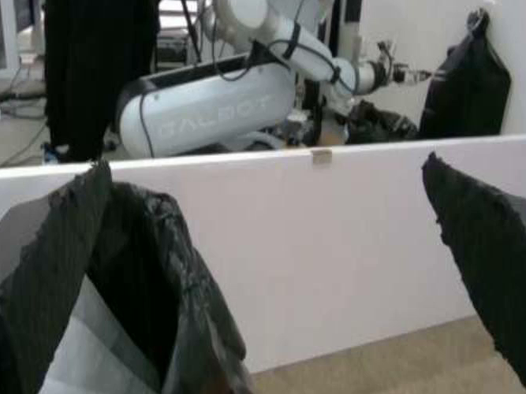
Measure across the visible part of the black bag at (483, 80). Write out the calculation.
Physical size: about 25.9 cm
Edge pixels: (436, 71), (509, 86)
Size in the image = sqrt((509 - 436)^2 + (86 - 71)^2) = 75 px
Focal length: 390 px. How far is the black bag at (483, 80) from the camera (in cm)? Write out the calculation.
Distance from the camera = focal length * physical size / size in the image = 390 * 25.9 / 75 = 134.7 cm
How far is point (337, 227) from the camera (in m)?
0.850
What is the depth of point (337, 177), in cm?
81.7
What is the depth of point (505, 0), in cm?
131.4
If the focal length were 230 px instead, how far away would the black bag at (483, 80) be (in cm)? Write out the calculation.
Distance from the camera = focal length * physical size / size in the image = 230 * 25.9 / 75 = 79.4 cm
